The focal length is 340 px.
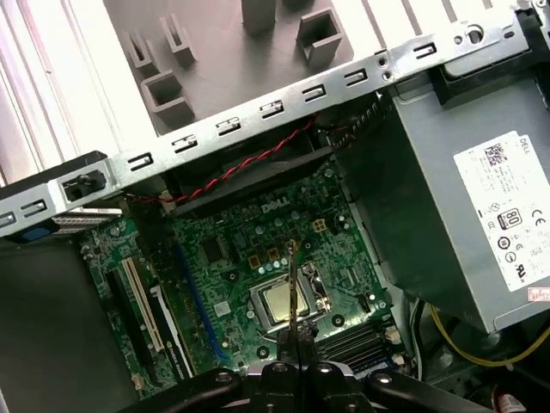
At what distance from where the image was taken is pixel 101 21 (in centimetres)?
33.2

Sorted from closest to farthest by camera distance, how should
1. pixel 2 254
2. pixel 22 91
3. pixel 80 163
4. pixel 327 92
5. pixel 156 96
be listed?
pixel 327 92
pixel 80 163
pixel 2 254
pixel 156 96
pixel 22 91

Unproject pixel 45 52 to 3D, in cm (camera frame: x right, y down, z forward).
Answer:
(-22.5, -15.4, 32.9)

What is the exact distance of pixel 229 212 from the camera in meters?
0.316

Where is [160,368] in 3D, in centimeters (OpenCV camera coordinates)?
(-10.4, 14.4, 30.7)

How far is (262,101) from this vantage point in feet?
0.528

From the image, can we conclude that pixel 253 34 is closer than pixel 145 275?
No

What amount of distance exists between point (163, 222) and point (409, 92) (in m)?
0.222

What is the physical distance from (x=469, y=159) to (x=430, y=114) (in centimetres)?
3.2

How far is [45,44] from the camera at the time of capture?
1.081ft

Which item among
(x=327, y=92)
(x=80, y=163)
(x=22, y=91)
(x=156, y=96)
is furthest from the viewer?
(x=22, y=91)

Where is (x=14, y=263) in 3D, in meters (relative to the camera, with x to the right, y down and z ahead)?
(-0.174, 0.036, 0.225)

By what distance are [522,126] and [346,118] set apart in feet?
0.338

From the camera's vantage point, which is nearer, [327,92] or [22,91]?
[327,92]

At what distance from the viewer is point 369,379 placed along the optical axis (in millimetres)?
108

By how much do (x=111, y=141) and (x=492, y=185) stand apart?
0.317 m

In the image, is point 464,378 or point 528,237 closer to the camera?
point 528,237

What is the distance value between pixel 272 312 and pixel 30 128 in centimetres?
29.2

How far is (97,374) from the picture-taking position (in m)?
0.258

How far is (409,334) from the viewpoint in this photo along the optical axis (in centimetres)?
32.1

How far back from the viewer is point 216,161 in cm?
17.2

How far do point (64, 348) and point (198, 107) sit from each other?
0.747ft

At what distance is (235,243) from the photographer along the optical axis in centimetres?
31.5
